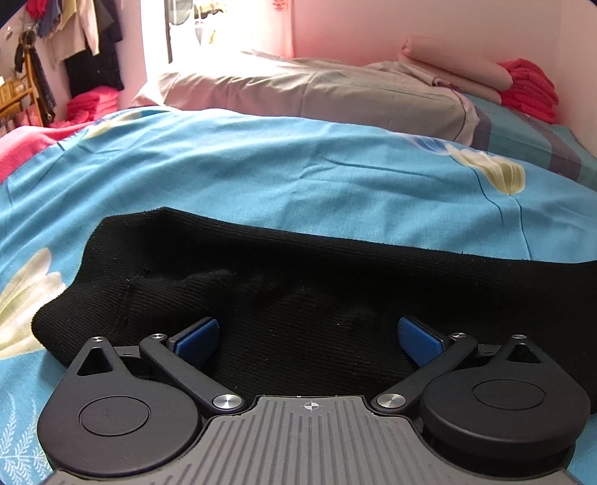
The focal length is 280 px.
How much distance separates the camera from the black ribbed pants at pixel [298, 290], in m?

Around 0.15 metres

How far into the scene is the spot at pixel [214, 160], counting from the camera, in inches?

Around 10 inches

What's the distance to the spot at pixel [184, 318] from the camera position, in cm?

Around 13 centimetres

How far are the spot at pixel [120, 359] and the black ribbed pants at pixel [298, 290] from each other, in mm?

Around 99 millimetres

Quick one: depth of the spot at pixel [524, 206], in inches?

Around 8 inches

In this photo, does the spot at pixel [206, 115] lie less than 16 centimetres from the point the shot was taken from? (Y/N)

N

